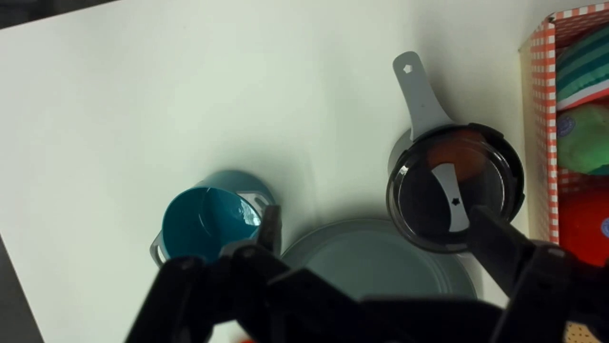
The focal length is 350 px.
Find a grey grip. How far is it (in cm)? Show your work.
Position in the image: (449, 190)
Edges: (441, 163), (458, 231)
Size in pixels = sqrt((458 - 441)^2 + (231 - 163)^2) = 70 px
Physical size ≈ 6.5 cm
Distance = focal length * physical size / size in pixels = 350 * 6.5 / 70 = 32.5 cm
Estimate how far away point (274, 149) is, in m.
0.42
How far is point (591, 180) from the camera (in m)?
0.37
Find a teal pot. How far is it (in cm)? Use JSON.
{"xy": [205, 223], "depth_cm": 44.8}
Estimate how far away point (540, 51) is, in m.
0.28
